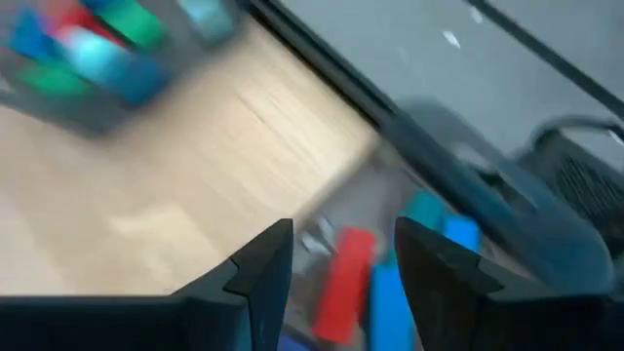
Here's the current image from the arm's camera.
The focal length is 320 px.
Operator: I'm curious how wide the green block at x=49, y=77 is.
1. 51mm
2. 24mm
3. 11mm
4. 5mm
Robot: 2
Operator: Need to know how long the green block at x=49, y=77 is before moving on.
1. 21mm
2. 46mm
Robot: 2
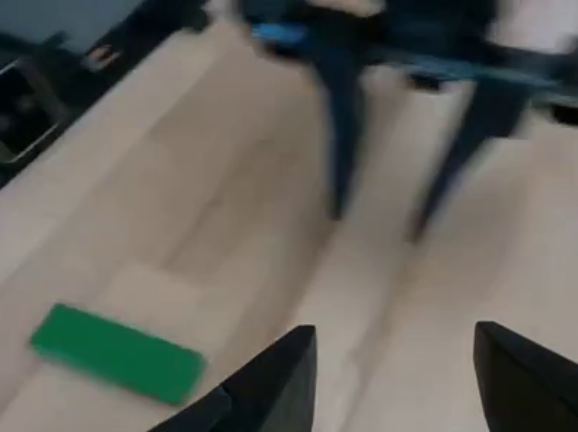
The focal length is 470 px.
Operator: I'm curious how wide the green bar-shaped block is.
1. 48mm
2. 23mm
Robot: 2
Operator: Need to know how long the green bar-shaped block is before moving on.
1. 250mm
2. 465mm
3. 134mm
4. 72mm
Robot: 4
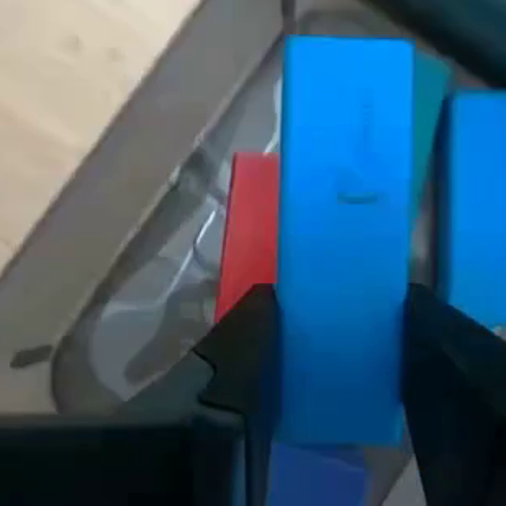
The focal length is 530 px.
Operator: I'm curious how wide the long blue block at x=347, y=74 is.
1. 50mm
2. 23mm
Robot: 2
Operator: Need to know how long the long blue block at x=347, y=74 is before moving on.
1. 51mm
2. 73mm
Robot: 2
